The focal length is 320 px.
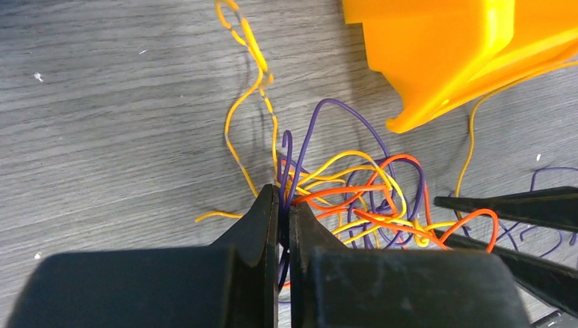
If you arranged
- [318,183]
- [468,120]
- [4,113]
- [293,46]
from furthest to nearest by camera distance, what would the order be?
[468,120] → [318,183] → [293,46] → [4,113]

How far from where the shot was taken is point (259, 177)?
160mm

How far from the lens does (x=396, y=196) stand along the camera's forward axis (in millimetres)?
198

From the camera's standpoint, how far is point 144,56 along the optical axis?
0.125 m

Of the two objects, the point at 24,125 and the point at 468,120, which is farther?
the point at 468,120

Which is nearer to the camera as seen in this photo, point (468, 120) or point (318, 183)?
point (318, 183)

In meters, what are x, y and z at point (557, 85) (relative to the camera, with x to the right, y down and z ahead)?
(0.189, -0.055, 0.222)

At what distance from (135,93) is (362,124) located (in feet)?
0.361

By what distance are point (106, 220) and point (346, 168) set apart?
11.9cm

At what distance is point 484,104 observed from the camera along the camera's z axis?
20.1cm

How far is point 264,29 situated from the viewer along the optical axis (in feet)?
0.454

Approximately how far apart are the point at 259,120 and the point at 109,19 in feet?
0.230

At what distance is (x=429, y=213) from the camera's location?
0.215 metres

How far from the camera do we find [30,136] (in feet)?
0.393

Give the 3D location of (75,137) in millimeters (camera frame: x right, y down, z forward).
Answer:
(-83, -10, 125)

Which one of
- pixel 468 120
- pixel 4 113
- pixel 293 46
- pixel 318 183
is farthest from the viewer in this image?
pixel 468 120

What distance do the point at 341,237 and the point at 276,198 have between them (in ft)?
0.244

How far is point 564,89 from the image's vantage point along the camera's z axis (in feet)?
0.742

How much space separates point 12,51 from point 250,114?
0.088 meters

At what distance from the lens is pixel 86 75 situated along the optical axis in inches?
4.73

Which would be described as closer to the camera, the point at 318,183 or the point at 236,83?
the point at 236,83

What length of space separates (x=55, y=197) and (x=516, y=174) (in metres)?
0.284

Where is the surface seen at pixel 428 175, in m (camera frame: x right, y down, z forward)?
(0.088, 0.007, 0.203)
